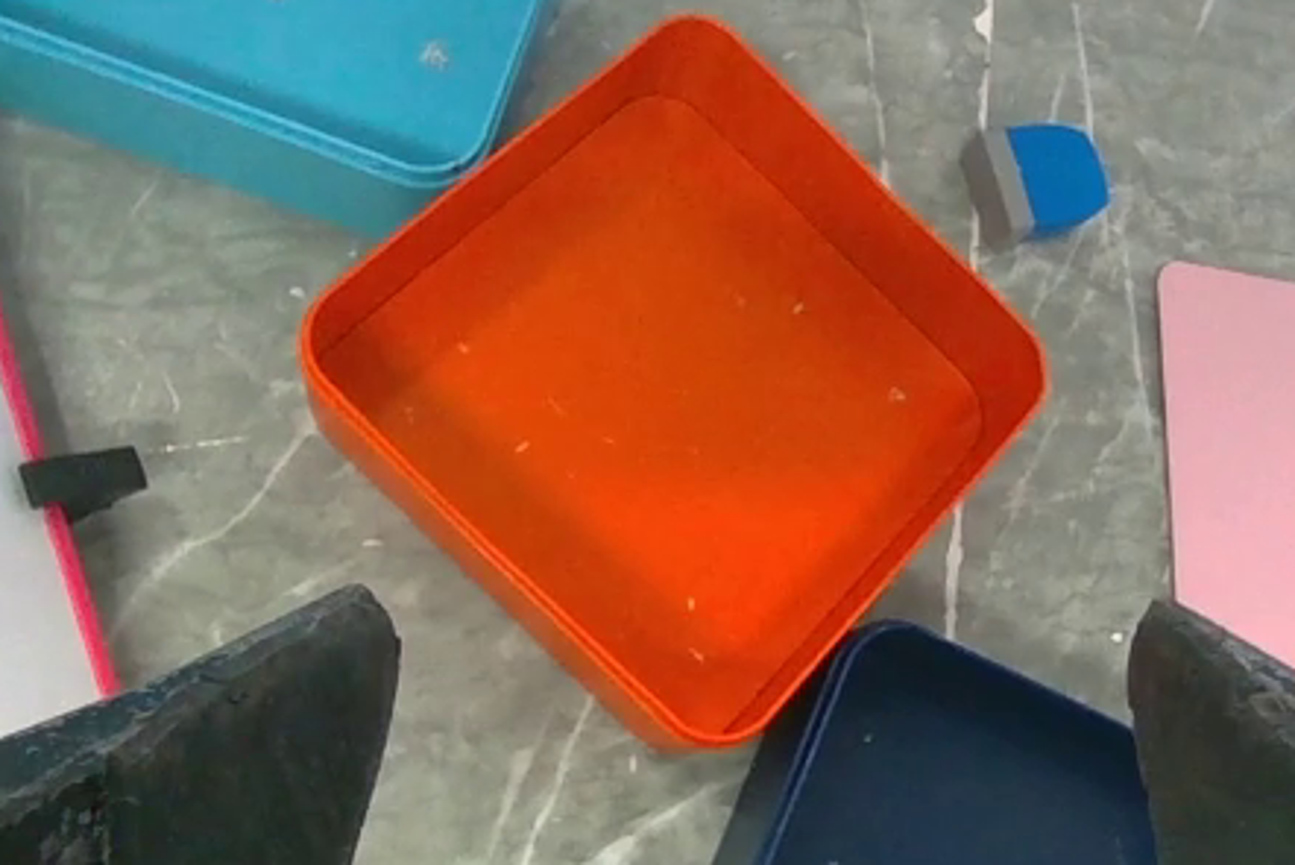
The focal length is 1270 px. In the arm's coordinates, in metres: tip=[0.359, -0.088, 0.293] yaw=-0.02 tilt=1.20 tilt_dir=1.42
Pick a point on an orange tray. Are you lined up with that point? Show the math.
Orange tray: pixel (669, 367)
Where the gripper would land if lowered vertically: (512, 757)
Gap right in the image ≈ 0.044 m
Gap up in the image ≈ 0.138 m
Image right, in the arm's axes = (cos(yaw), sin(yaw)) = (cos(-0.02), sin(-0.02)) = (1.000, -0.020)
Image up, in the arm's axes = (-sin(yaw), cos(yaw)) = (0.020, 1.000)
Move = gap right · image right + gap up · image up = 0.044 · (1.000, -0.020) + 0.138 · (0.020, 1.000) = (0.047, 0.137) m
Target = tip + move = (0.359, -0.088) + (0.047, 0.137) = (0.406, 0.049) m
Length of the move = √(0.047² + 0.137²) = 0.145 m
Lined up (within 0.02 m)? 0.145 ≥ 0.02, so no
